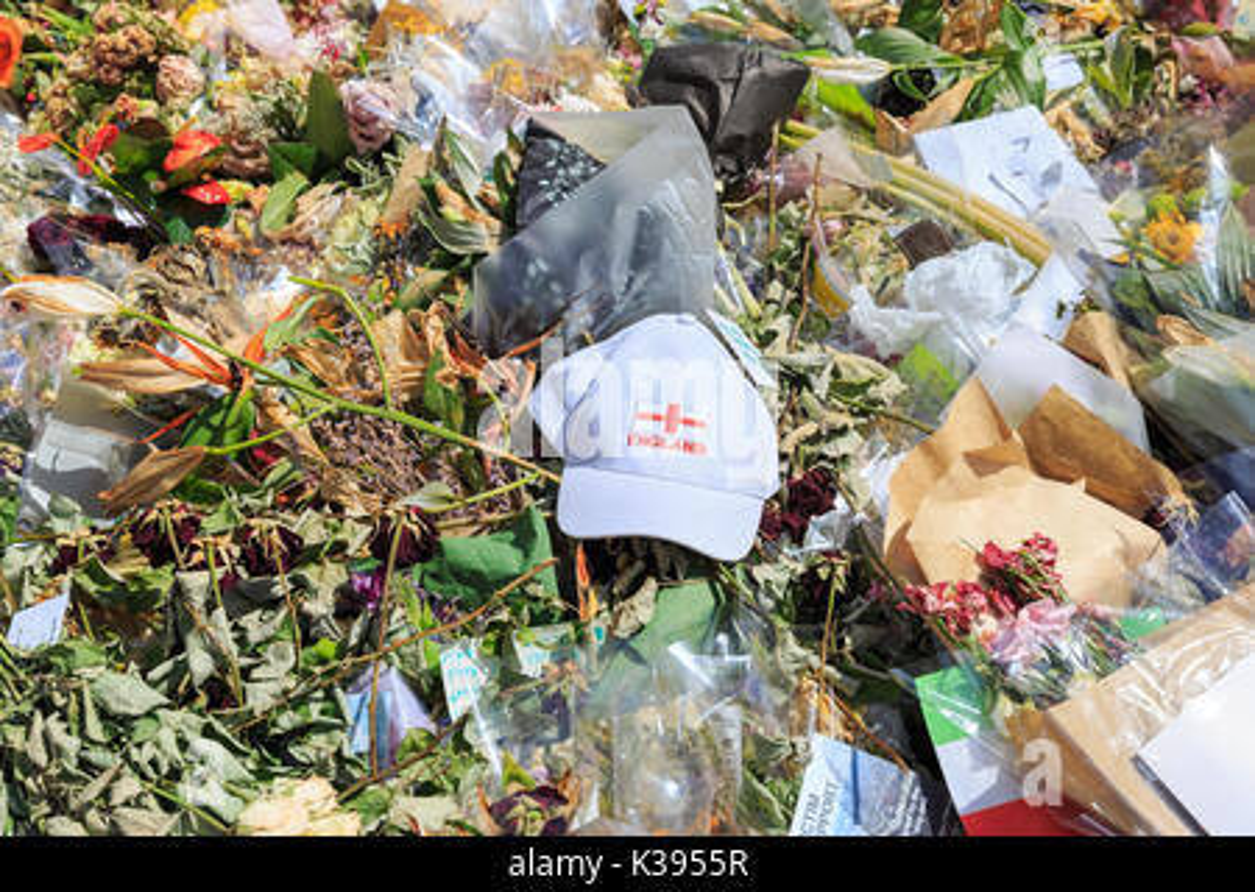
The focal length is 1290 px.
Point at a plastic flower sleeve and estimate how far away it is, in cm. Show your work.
Location: (609, 235)
Endpoints: (489, 349), (704, 146)
Size in the image = √((704 − 489)² + (349 − 146)²) = 296 px
Real size ≈ 24.7 cm
Depth = focal length × real size / size in the image = 1290 × 24.7 / 296 = 107.6 cm
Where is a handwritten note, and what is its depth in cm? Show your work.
Location: (1016, 168)
Endpoints: (918, 135), (1114, 227)
Size in the image = √((1114 − 918)² + (227 − 135)²) = 217 px
Real size ≈ 21.3 cm
Depth = focal length × real size / size in the image = 1290 × 21.3 / 217 = 126.6 cm
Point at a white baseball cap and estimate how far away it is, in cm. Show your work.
Location: (659, 439)
Endpoints: (567, 358), (757, 525)
Size in the image = √((757 − 567)² + (525 − 358)²) = 253 px
Real size ≈ 19.8 cm
Depth = focal length × real size / size in the image = 1290 × 19.8 / 253 = 101.0 cm
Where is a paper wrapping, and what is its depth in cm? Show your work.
Location: (1024, 497)
Endpoints: (891, 489), (1178, 491)
Size in the image = √((1178 − 891)² + (491 − 489)²) = 287 px
Real size ≈ 22.1 cm
Depth = focal length × real size / size in the image = 1290 × 22.1 / 287 = 99.3 cm
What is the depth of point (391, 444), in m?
1.067
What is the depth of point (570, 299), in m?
1.087
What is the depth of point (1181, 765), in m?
0.828
